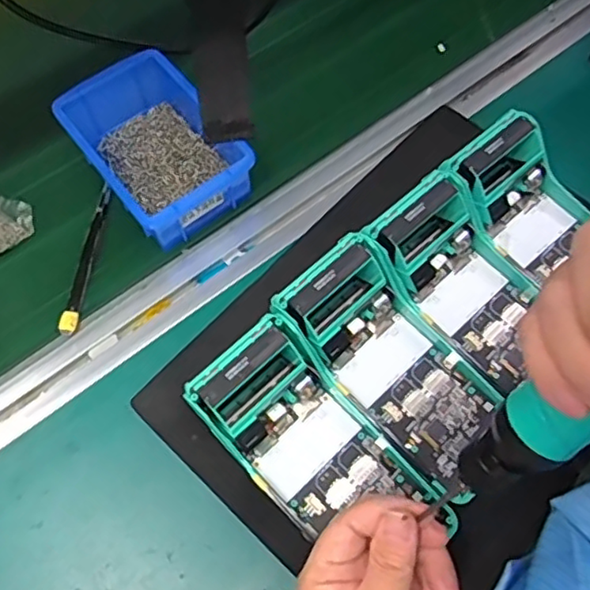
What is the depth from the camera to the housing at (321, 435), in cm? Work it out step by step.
Edges: (262, 317), (429, 501)
Real size across the line of sight ≈ 14.8 cm
Size in pixels = √((429 − 262)² + (501 − 317)²) = 248 px
Focal length ≈ 620 px
Distance from the camera = focal length × real size / size in pixels = 620 × 14.8 / 248 = 37.0 cm
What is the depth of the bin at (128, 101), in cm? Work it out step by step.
Edges: (102, 70), (219, 216)
Real size across the line of sight ≈ 14.8 cm
Size in pixels = √((219 − 102)² + (216 − 70)²) = 187 px
Distance from the camera = focal length × real size / size in pixels = 620 × 14.8 / 187 = 49.1 cm
